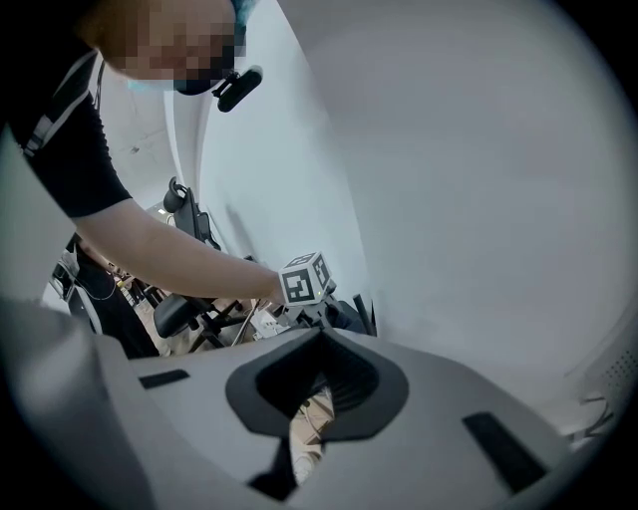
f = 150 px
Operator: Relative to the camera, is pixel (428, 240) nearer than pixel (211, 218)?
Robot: Yes.
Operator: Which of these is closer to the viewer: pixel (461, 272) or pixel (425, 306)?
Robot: Pixel (461, 272).
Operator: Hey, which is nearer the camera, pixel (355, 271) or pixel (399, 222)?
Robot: Pixel (399, 222).
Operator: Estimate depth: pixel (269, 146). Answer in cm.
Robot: ~37.2 cm.
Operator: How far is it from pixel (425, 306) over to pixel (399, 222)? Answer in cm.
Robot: ~10.9 cm.
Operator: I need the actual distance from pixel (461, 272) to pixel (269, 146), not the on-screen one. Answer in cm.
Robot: ~51.0 cm.
